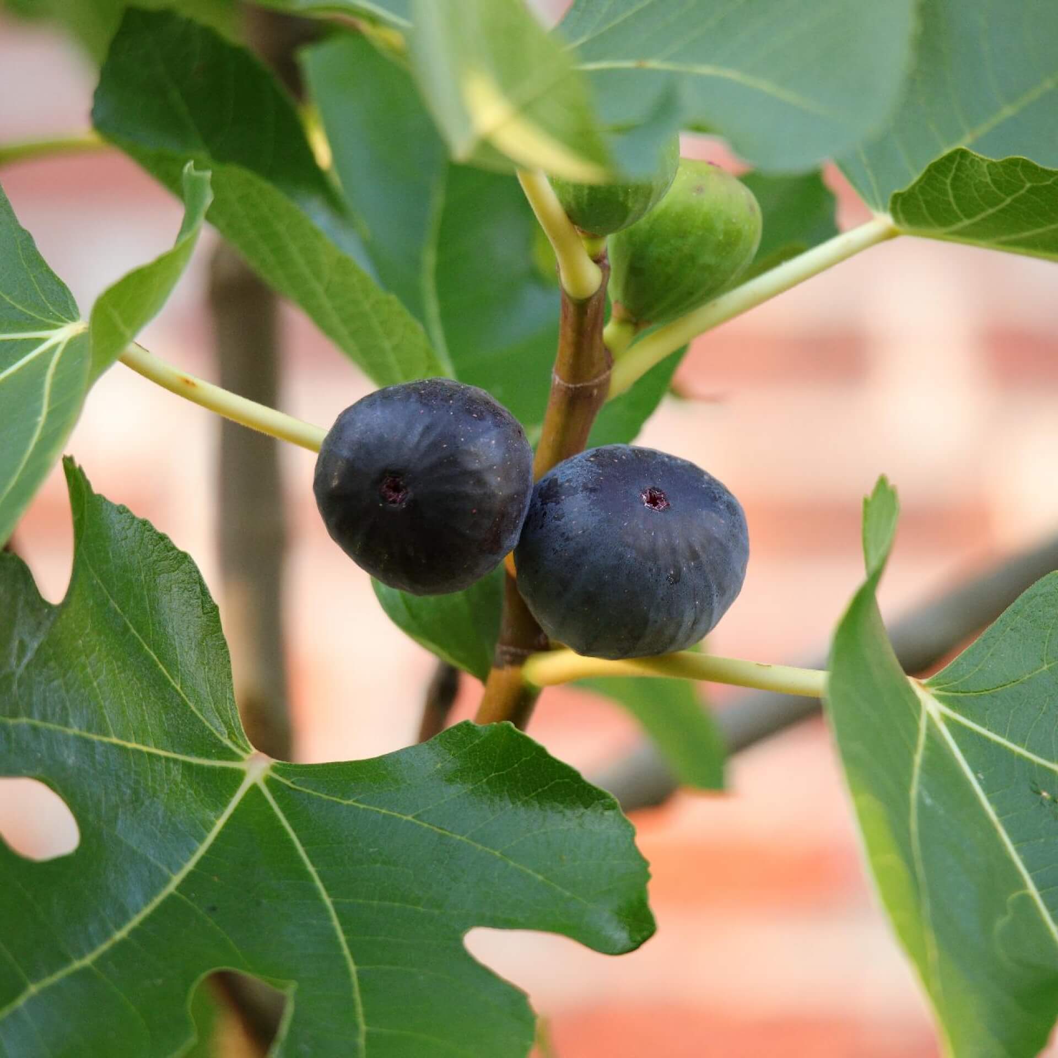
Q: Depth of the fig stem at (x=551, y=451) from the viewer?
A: It's roughly 38.3 cm from the lens.
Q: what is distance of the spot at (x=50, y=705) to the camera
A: Somewhere near 37.5 cm.
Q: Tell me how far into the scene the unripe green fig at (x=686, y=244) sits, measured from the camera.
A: Around 37.8 cm.
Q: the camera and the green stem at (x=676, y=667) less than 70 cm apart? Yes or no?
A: Yes
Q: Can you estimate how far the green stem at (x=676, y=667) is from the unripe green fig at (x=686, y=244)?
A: Approximately 8.1 cm.
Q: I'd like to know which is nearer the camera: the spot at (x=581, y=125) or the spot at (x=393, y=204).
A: The nearer one is the spot at (x=581, y=125).
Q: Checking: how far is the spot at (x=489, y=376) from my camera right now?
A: The spot at (x=489, y=376) sits about 50.7 cm away.
